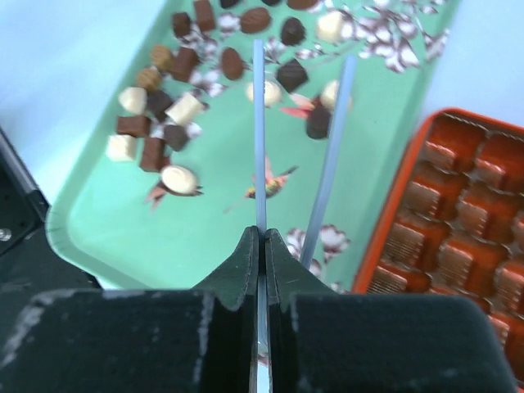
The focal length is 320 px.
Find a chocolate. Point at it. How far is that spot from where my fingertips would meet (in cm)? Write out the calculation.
Where the fingertips would meet: at (263, 234), depth ≈ 14.9 cm
Chocolate: at (293, 32), depth ≈ 33.9 cm
Forward = object depth - fingertip depth = 33.9 - 14.9 = 19.0 cm
Right of the fingertips ≈ 3.1 cm
Down from the fingertips ≈ -19.4 cm
Distance = sqrt(forward^2 + right^2 + down^2) = sqrt(19.0^2 + 3.1^2 + (-19.4)^2) = 27.3 cm
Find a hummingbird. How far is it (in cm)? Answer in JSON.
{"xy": [275, 183], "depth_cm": 31.7}
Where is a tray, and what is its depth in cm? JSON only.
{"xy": [102, 228], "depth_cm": 33.4}
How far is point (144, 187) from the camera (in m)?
0.337
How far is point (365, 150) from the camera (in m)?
0.312
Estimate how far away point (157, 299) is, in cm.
3.4
